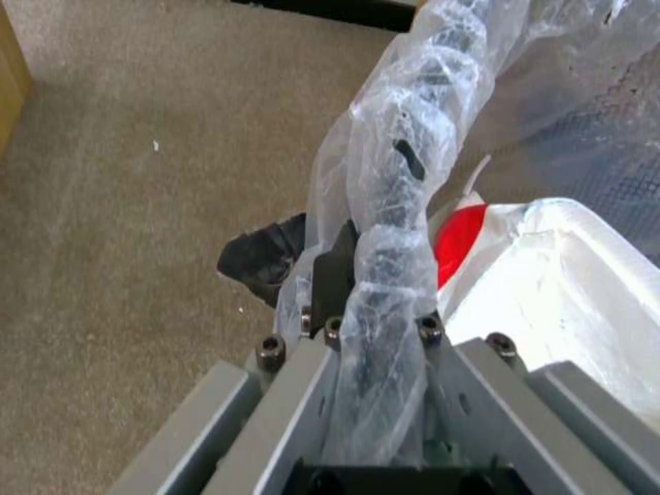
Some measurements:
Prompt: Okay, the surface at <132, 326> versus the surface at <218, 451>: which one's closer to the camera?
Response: The surface at <218, 451>

